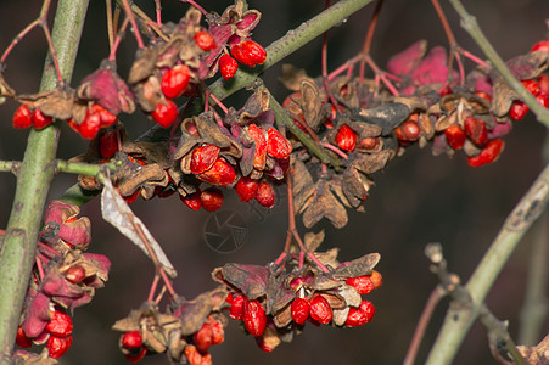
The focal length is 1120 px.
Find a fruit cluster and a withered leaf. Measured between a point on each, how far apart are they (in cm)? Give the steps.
Fruit cluster: pixel (298, 297), depth ≈ 19.4 cm
Withered leaf: pixel (130, 225), depth ≈ 16.6 cm
Difference in the image plane ≈ 2.9 cm
Depth difference = 19.4 - 16.6 = 2.8 cm
Straight-line distance = √(difference in the image plane² + depth difference²) = √(2.9² + 2.8²) = 4.0 cm
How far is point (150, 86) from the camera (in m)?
0.164
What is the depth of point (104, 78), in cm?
16.5
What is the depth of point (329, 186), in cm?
21.4
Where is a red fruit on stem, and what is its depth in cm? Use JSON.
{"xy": [258, 146], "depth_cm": 18.2}
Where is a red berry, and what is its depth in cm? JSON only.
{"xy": [487, 153], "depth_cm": 22.7}
